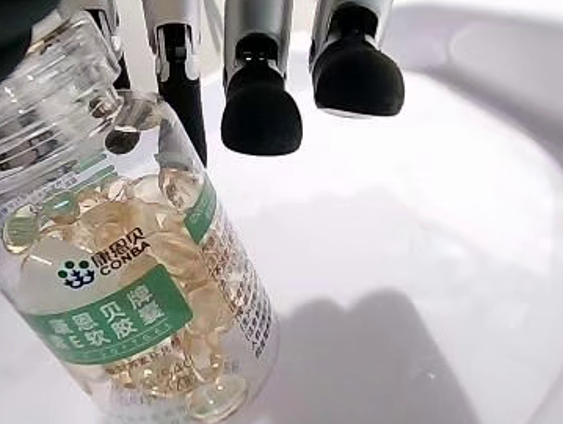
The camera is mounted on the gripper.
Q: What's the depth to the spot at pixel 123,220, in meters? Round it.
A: 0.08
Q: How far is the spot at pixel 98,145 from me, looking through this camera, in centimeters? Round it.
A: 8
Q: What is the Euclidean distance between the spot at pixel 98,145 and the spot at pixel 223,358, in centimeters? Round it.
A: 5
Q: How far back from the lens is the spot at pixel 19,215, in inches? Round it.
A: 3
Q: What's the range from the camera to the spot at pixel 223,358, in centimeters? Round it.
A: 10
